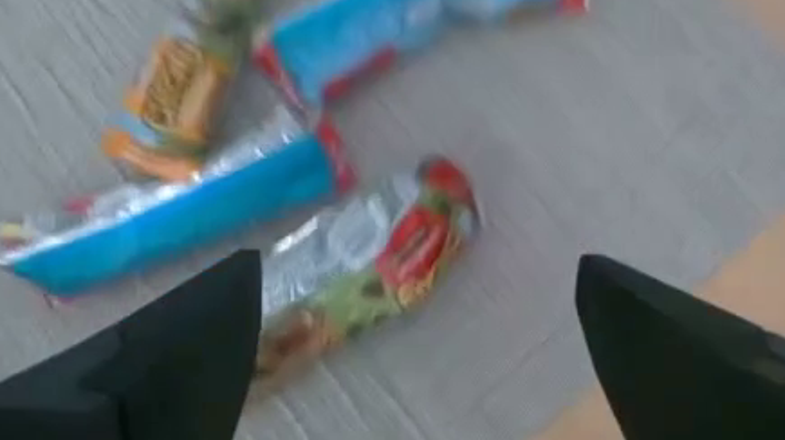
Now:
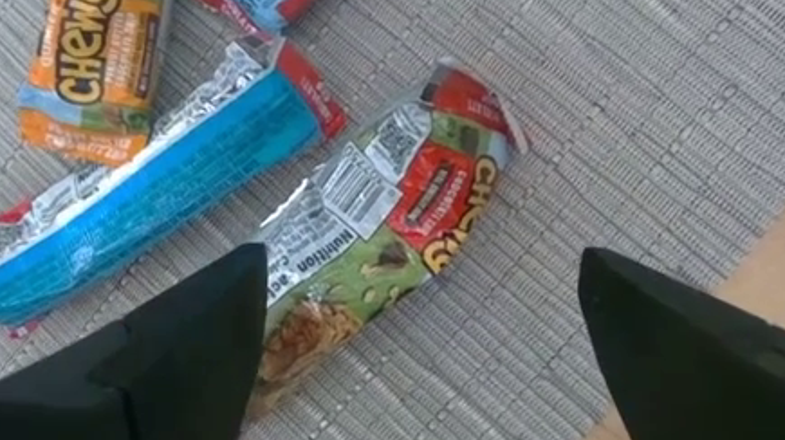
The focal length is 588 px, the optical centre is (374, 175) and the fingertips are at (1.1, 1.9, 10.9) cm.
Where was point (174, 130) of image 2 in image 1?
[226, 164]
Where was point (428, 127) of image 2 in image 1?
[417, 195]
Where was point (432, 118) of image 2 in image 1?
[421, 189]
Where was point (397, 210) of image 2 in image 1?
[384, 253]
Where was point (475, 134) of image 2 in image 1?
[450, 207]
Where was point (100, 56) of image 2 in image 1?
[179, 99]
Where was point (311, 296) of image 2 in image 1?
[306, 308]
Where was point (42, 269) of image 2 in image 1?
[93, 252]
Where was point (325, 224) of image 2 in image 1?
[326, 255]
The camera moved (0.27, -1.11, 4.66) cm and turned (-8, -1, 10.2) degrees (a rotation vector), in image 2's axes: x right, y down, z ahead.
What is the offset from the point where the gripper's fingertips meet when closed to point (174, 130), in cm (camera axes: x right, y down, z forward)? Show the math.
Same point in image 1: (226, 164)
Lens distortion: small
Without the rotation = (226, 164) rotated by (8, 1, -10.2) degrees = (229, 108)
Disparity in x = 229 - 174 = 55 px
Pixels from centre = 229 - 374 = -145 px
Depth = (focal length * move right - pixels from centre * move ahead) / disparity = (588 * 0.27 - (-145) * 4.66) / 55 = (158.76 - (-675.7)) / 55 = 834.46 / 55 = 15.2 cm
Right of the camera = (x - centre x) * depth / focal length = (174 - 374) * 15.2 / 588 = -5.2 cm
Down from the camera = (y - centre y) * depth / focal length = (130 - 175) * 15.2 / 588 = -1.2 cm
From the fingertips = (right, down, depth) - fingertips = (-5.2, -1.2, 15.2) - (1.1, 1.9, 10.9) = (-6.3, -3.1, 4.3) cm
Between the fingers? no
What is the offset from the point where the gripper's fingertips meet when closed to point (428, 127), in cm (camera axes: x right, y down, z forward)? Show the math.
Same point in image 1: (417, 195)
Lens distortion: small
Without the rotation = (417, 195) rotated by (8, 1, -10.2) degrees = (423, 104)
Disparity in y = 104 - 127 = -23 px
Pixels from centre = 104 - 175 = -71 px
Depth = (focal length * move down - pixels from centre * move ahead) / disparity = (588 * (-1.11) - (-71) * 4.66) / (-23) = (-652.68 - (-330.86)) / (-23) = -321.82 / (-23) = 14.0 cm
Right of the camera = (x - centre x) * depth / focal length = (428 - 374) * 14.0 / 588 = 1.3 cm
Down from the camera = (y - centre y) * depth / focal length = (127 - 175) * 14.0 / 588 = -1.1 cm
From the fingertips = (right, down, depth) - fingertips = (1.3, -1.1, 14.0) - (1.1, 1.9, 10.9) = (0.2, -3.0, 3.1) cm
Between the fingers? no
